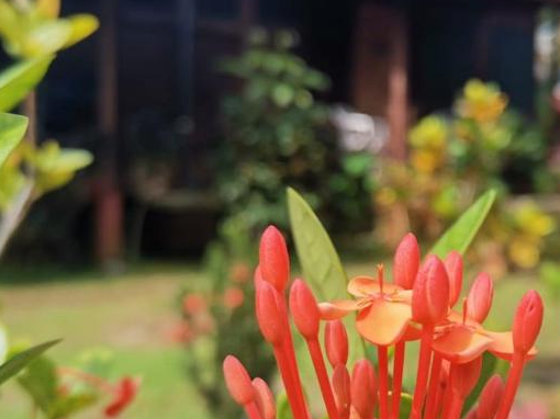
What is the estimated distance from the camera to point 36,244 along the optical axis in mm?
7364

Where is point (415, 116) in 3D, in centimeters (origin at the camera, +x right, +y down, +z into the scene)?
(146, -100, 958)

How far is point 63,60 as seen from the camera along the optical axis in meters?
8.08

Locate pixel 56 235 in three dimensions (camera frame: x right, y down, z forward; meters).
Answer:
(-1.79, 0.21, 7.37)

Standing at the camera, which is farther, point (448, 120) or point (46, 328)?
point (448, 120)

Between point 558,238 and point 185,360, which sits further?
point 558,238

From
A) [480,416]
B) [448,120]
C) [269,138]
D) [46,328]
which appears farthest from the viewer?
[448,120]

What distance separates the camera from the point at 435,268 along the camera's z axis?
46 centimetres

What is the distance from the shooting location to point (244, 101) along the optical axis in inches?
300

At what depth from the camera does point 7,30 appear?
1.35 m

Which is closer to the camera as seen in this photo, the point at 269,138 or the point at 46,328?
the point at 46,328

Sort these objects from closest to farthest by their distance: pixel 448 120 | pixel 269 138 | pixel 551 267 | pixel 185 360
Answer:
pixel 551 267, pixel 185 360, pixel 269 138, pixel 448 120

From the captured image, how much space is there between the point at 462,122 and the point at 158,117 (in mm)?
4462

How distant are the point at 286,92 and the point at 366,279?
23.0ft

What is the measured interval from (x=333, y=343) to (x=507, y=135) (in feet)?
12.7

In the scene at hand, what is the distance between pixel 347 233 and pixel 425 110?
11.1ft

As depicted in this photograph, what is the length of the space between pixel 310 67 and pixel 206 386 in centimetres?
701

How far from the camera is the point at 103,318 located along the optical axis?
565cm

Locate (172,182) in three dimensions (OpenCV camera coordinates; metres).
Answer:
(-0.96, -0.24, 8.18)

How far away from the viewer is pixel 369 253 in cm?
814

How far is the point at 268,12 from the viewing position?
948cm

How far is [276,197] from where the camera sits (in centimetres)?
735

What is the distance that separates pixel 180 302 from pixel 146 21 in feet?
17.3
